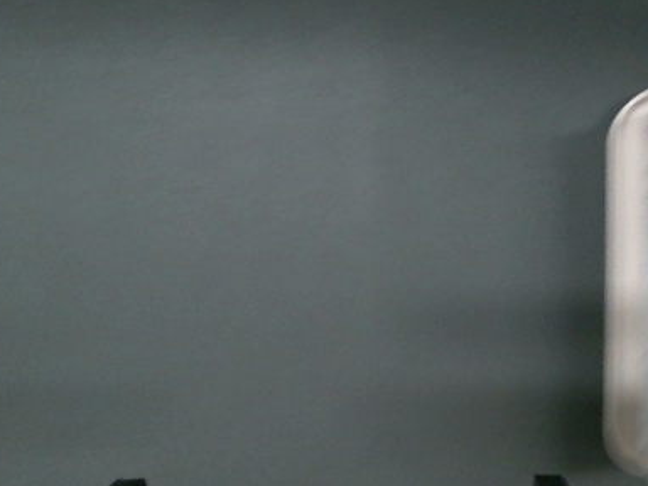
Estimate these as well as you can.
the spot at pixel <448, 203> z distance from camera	452 mm.
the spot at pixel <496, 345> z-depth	454 mm.
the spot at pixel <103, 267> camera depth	495 mm.
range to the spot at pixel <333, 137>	460 mm.
